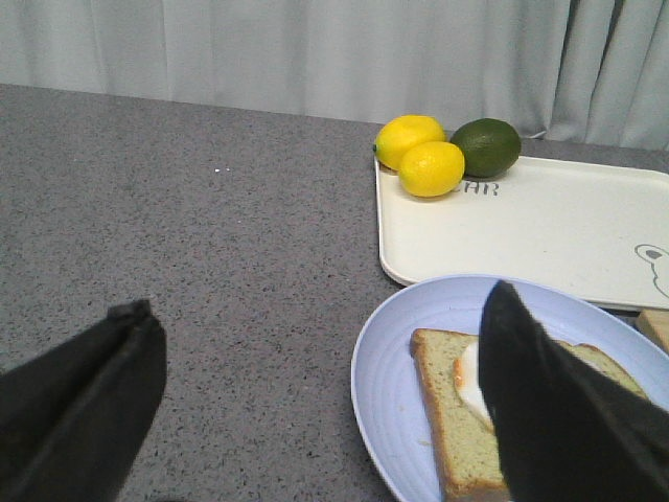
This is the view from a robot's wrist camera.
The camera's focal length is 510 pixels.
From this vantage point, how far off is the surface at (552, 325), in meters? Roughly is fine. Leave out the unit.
0.39
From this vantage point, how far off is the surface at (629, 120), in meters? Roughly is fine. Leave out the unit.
0.72
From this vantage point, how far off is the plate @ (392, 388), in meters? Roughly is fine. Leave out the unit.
0.34
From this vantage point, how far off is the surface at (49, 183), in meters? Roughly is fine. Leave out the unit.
0.51
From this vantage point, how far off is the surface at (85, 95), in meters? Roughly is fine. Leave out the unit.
0.71
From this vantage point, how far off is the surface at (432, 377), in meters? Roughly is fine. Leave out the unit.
0.33
